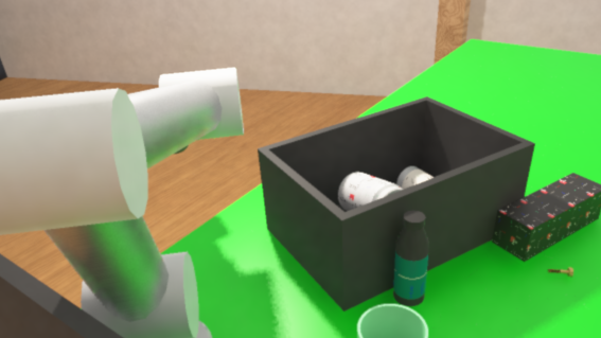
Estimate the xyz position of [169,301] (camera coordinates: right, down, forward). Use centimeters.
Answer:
(-15.2, 15.3, 58.9)

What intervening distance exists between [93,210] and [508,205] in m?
0.699

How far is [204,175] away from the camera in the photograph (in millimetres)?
2520

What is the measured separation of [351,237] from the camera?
0.711m

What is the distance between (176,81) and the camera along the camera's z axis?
79.5cm

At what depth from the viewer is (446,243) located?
833 mm

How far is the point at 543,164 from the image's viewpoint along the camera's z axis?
1.114 m

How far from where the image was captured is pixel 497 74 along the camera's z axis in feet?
5.249

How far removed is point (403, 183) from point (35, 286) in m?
0.681

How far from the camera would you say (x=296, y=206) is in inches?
31.97

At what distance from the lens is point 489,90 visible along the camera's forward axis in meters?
1.494

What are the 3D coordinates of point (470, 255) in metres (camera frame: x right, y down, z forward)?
(0.288, 0.148, 0.866)
